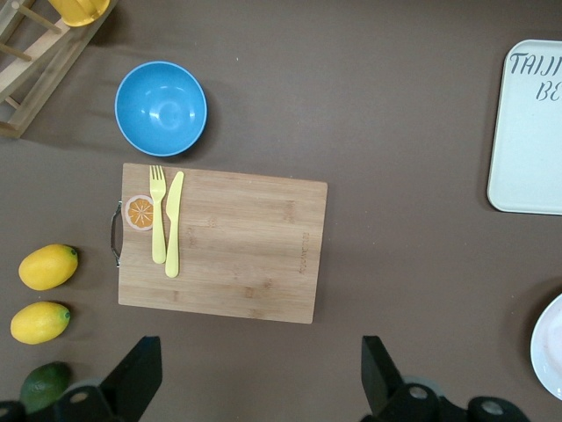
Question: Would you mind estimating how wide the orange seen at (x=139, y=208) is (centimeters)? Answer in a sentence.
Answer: A gripper closing on the orange seen at (x=139, y=208) needs an opening of about 4.5 cm.

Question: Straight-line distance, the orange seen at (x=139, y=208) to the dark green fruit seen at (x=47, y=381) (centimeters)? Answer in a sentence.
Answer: Taking depth into account, the orange seen at (x=139, y=208) and the dark green fruit seen at (x=47, y=381) are 32.0 cm apart.

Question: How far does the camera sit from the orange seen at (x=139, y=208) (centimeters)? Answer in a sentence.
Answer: The distance from the camera to the orange seen at (x=139, y=208) comes out to 54.8 cm.

